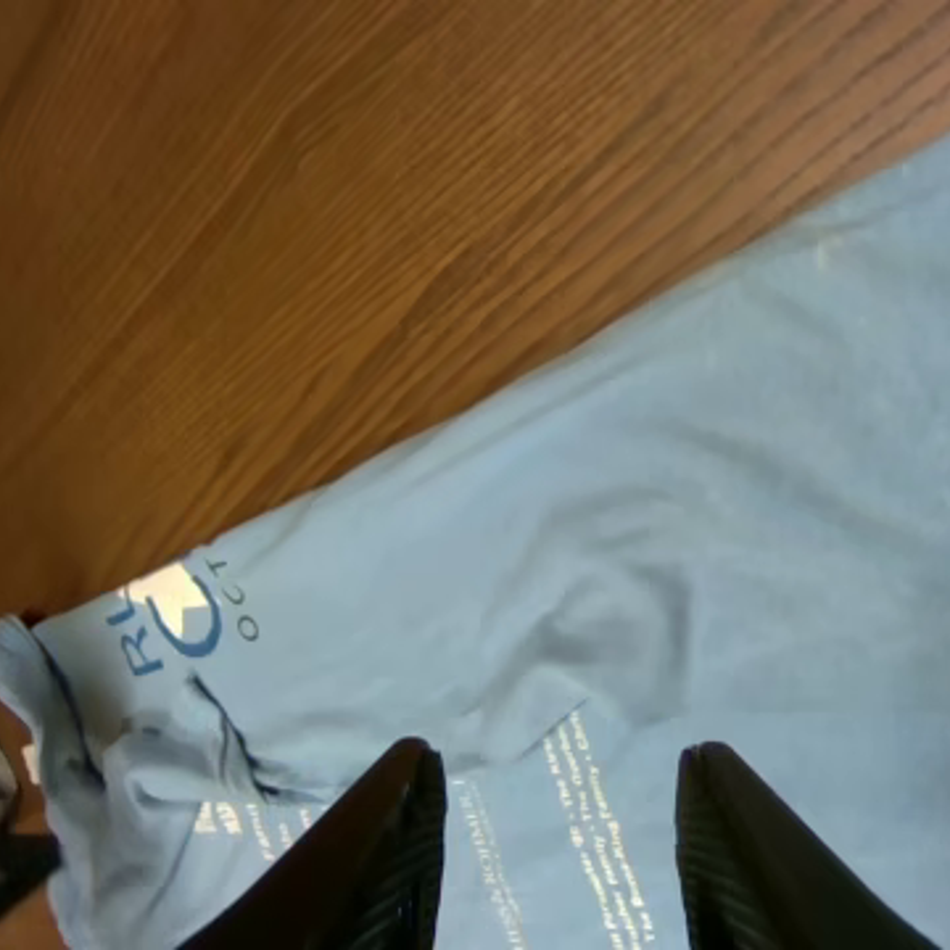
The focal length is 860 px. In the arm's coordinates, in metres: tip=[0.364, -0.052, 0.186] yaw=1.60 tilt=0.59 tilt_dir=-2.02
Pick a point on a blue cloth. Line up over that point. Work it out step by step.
Blue cloth: pixel (919, 523)
Where the gripper would land: (888, 493)
Offset right in the picture ≈ 0.009 m
Offset up in the picture ≈ -0.008 m
Picture right, in the arm's axes = (cos(yaw), sin(yaw)) = (cos(1.60), sin(1.60)) = (-0.029, 1.000)
Picture up, in the arm's axes = (-sin(yaw), cos(yaw)) = (-1.000, -0.029)
Move = offset right × picture right + offset up × picture up = 0.009 × (-0.029, 1.000) + (-0.008) × (-1.000, -0.029) = (0.008, 0.009) m
New position = tip + move = (0.364, -0.052) + (0.008, 0.009) = (0.372, -0.043) m
Length of the move = √(0.008² + 0.009²) = 0.012 m
Lined up already (within 0.02 m)? 0.012 < 0.02, so yes
